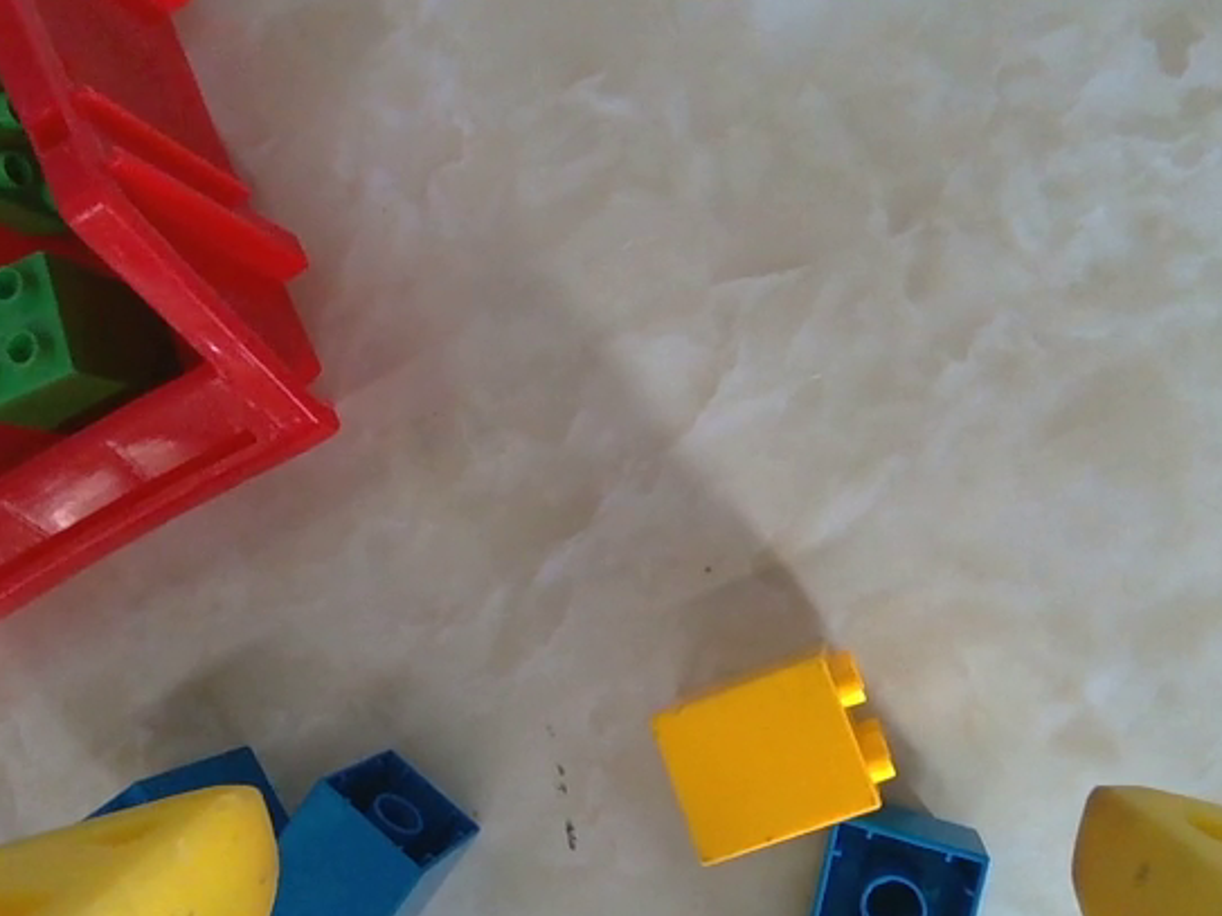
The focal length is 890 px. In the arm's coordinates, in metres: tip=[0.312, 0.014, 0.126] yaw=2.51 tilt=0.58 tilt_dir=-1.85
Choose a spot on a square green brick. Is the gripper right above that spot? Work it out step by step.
Square green brick: at (57, 343)
Going straight down, the gripper lands at: (768, 711)
Offset right in the image ≈ -0.164 m
Offset up in the image ≈ 0.082 m
Image right, in the arm's axes = (cos(yaw), sin(yaw)) = (cos(2.51), sin(2.51)) = (-0.807, 0.590)
Image up, in the arm's axes = (-sin(yaw), cos(yaw)) = (-0.590, -0.807)
Move = offset right × image right + offset up × image up = -0.164 × (-0.807, 0.590) + 0.082 × (-0.590, -0.807) = (0.084, -0.163) m
Target = tip + move = (0.312, 0.014) + (0.084, -0.163) = (0.396, -0.149) m
Distance to move = √(0.084² + (-0.163)²) = 0.183 m
Lined up (within 0.02 m)? 0.183 ≥ 0.02, so no
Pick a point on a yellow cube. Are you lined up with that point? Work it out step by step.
Yellow cube: at (768, 757)
Going straight down, the gripper lands at: (768, 711)
Offset right in the image ≈ -0.001 m
Offset up in the image ≈ -0.009 m
Image right, in the arm's axes = (cos(yaw), sin(yaw)) = (cos(2.51), sin(2.51)) = (-0.807, 0.590)
Image up, in the arm's axes = (-sin(yaw), cos(yaw)) = (-0.590, -0.807)
Move = offset right × image right + offset up × image up = -0.001 × (-0.807, 0.590) + (-0.009) × (-0.590, -0.807) = (0.006, 0.007) m
Target = tip + move = (0.312, 0.014) + (0.006, 0.007) = (0.318, 0.021) m
Distance to move = √(0.006² + 0.007²) = 0.009 m
Lined up (within 0.02 m)? 0.009 < 0.02, so yes
